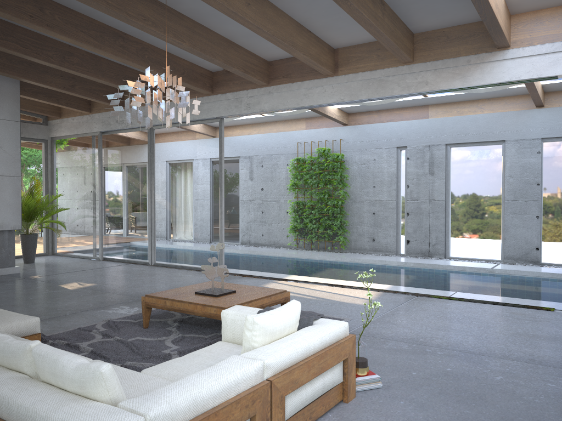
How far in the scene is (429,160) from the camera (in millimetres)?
10664

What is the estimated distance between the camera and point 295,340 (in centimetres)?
275

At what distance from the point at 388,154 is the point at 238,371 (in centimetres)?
952

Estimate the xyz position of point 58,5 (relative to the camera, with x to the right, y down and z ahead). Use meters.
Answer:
(-2.75, -2.54, 6.04)

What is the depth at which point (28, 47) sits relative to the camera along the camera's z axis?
6.92 metres

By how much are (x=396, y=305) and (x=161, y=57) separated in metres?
5.00

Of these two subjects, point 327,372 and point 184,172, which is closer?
point 327,372

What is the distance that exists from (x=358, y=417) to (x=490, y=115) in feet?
28.3

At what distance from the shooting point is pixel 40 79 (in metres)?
8.29

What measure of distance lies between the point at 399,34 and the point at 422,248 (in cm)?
589

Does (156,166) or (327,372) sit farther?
(156,166)

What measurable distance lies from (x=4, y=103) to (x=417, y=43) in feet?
22.5

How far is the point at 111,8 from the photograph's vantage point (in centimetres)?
529

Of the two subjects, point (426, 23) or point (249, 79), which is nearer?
point (426, 23)

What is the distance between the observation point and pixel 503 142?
9.86 metres

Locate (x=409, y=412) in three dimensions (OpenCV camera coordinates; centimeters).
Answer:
(79, 125, 300)

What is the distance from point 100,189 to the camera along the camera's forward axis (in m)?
10.3

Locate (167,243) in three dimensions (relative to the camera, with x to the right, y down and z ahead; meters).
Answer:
(-2.19, 0.63, 9.37)

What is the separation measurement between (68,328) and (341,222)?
775 centimetres

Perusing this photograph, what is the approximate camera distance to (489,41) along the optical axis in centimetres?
595

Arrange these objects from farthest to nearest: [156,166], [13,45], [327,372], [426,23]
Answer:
[156,166] → [13,45] → [426,23] → [327,372]

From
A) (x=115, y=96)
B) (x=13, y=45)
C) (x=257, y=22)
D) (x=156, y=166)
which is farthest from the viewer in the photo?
(x=156, y=166)

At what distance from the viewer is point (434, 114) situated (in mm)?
10674
